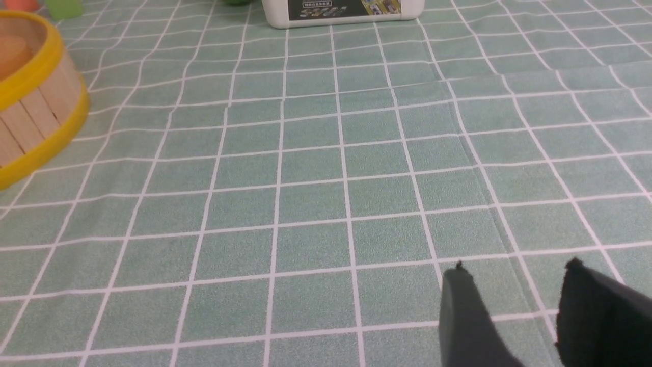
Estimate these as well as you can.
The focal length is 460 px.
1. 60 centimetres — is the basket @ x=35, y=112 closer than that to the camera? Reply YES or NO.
YES
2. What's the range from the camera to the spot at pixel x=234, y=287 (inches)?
10.9
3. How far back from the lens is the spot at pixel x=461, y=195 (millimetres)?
313
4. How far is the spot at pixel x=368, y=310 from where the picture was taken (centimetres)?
25.4
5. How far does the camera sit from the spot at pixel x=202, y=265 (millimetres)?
293
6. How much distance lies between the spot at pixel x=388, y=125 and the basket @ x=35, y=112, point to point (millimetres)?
283
